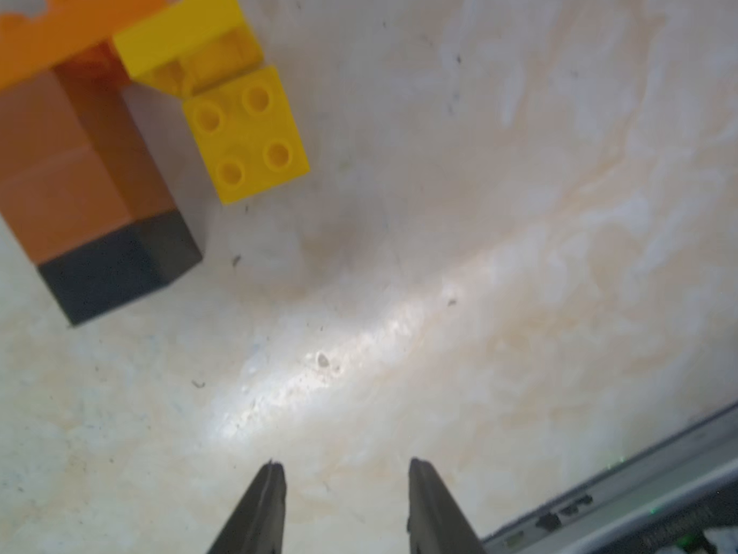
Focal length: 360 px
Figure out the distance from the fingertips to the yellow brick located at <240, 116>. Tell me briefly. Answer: Estimated at 9.8 centimeters.
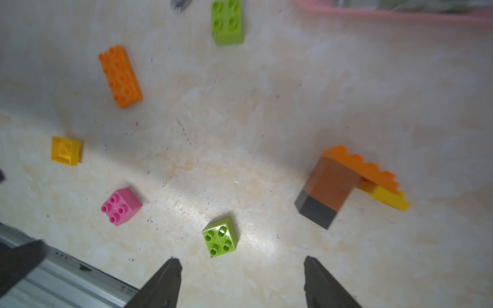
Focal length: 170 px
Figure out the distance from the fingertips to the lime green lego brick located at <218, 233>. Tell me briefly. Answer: Estimated at 10.4 centimeters.
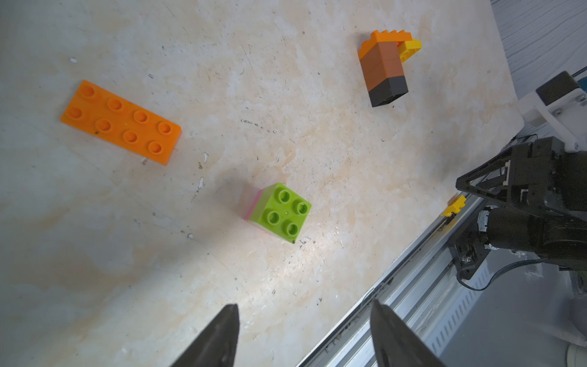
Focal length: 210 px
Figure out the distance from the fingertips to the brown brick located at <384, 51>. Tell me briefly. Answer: Estimated at 26.2 centimeters.
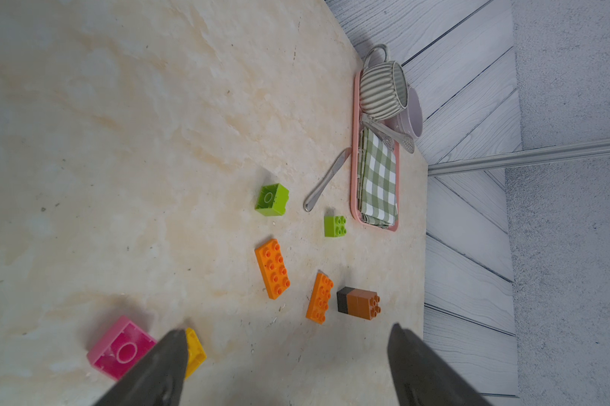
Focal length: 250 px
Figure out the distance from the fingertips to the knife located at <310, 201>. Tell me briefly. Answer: Estimated at 29.9 centimeters.
